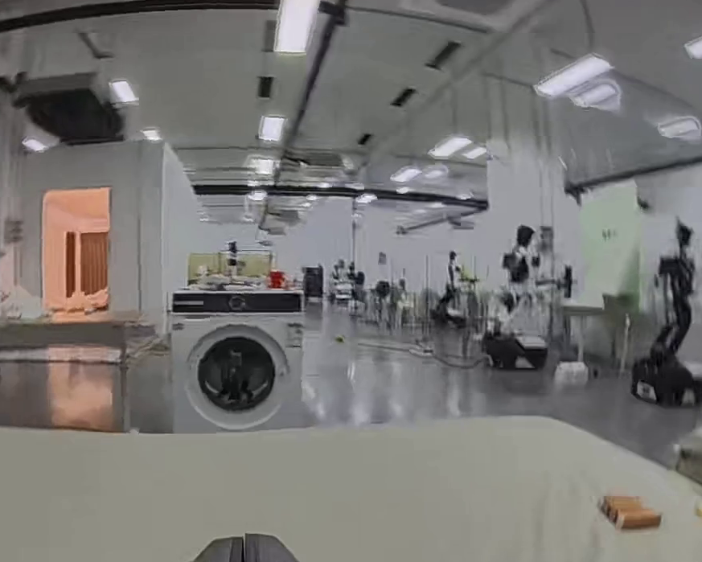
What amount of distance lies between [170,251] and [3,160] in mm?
3048

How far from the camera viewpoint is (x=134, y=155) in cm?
639.5

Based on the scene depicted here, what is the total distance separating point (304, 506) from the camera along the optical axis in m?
0.60

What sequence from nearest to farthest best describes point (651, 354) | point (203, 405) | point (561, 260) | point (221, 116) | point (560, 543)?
point (560, 543) < point (203, 405) < point (651, 354) < point (561, 260) < point (221, 116)

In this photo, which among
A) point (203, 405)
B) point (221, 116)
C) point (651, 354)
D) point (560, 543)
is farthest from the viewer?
point (221, 116)

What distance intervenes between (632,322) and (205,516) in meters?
5.39

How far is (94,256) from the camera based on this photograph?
21.523 feet

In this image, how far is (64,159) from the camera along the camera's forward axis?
240.25 inches

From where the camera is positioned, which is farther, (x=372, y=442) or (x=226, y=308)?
(x=226, y=308)

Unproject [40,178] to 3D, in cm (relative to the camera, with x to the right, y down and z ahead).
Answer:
(-477.0, -179.1, 598.9)

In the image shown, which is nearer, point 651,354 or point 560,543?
point 560,543

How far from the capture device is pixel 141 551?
434mm

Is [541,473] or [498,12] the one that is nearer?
[541,473]

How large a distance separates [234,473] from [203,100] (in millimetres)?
8746

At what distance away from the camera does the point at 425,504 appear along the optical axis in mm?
621

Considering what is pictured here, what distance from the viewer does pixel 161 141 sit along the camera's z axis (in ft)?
21.34

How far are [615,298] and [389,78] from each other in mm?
6105

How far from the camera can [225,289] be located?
6.525 feet

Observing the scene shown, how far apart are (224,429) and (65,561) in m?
1.60

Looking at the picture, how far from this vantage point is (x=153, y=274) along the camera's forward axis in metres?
6.45

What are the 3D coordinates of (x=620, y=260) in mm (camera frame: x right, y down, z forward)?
(3159, -326, 4850)

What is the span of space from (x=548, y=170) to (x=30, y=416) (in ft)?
25.17

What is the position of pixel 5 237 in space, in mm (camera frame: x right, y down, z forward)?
(-5019, -815, 5420)
